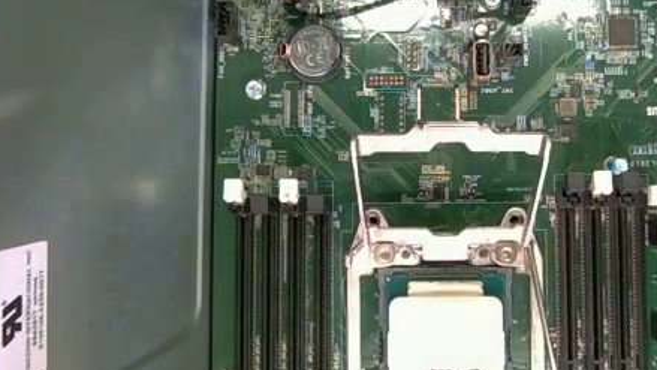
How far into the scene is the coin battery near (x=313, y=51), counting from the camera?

Seen from the camera, the coin battery near (x=313, y=51) lies at a depth of 23.1 cm.

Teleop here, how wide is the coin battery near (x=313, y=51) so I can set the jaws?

The coin battery near (x=313, y=51) measures 2.2 cm across.

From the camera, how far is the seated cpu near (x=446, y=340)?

In camera coordinates, the seated cpu near (x=446, y=340) has a depth of 21.9 cm.

